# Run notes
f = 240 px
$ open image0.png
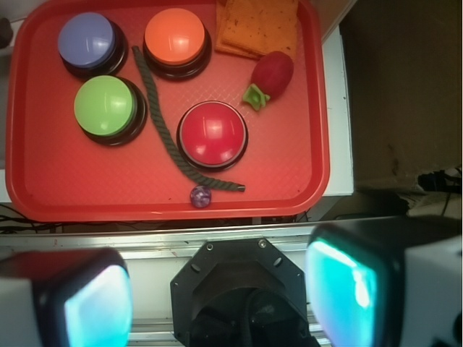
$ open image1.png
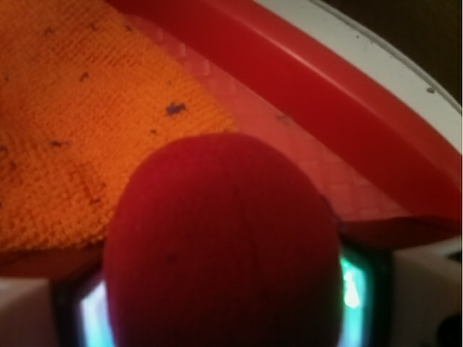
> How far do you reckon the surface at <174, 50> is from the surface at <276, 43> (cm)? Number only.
3.7
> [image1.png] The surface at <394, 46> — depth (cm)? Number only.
9.1
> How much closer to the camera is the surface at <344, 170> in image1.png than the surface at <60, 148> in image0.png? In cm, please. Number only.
21.9
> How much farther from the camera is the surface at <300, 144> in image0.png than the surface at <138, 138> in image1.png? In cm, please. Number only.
24.2
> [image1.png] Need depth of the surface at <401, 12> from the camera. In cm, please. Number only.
9.8
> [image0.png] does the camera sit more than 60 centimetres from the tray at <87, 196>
No.
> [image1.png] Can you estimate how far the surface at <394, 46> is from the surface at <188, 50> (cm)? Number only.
8.5
